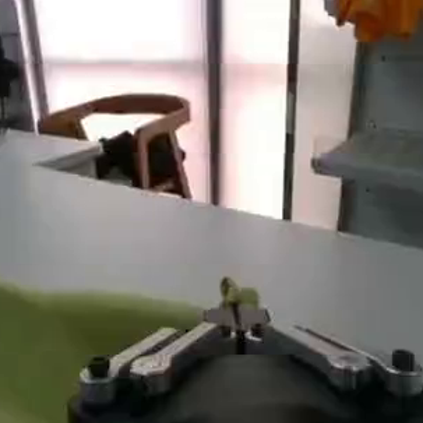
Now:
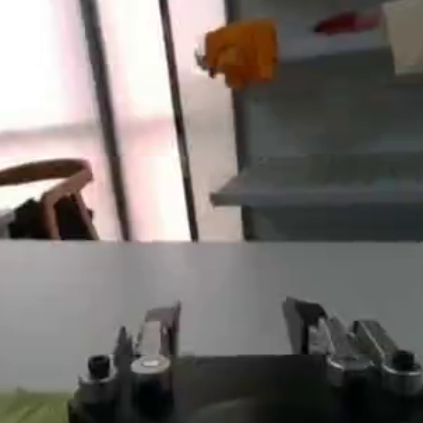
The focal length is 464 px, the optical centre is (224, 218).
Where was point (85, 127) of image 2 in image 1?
[192, 64]
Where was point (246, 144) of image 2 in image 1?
[361, 107]
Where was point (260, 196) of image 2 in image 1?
[367, 170]
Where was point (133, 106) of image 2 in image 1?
[244, 48]
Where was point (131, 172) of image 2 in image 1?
[231, 119]
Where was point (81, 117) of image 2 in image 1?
[189, 53]
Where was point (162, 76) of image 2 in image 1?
[281, 18]
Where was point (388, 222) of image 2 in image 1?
out of view
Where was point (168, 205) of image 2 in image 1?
[263, 160]
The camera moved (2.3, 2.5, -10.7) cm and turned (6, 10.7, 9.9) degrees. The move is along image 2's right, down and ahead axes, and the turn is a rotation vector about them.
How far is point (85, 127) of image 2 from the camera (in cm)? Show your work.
Same point in image 1: (192, 64)
Lens distortion: small
Corrected for the turn = (192, 64) rotated by (-6, -10.7, -9.9) degrees = (83, 127)
Disparity in x = 83 - 85 = -2 px, too small to triangulate
Depth by eye ~ 208.1 cm
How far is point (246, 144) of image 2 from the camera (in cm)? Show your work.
Same point in image 1: (361, 107)
Lens distortion: small
Corrected for the turn = (361, 107) rotated by (-6, -10.7, -9.9) degrees = (254, 147)
Disparity in x = 254 - 246 = 8 px, too small to triangulate
Depth by eye ~ 156.9 cm
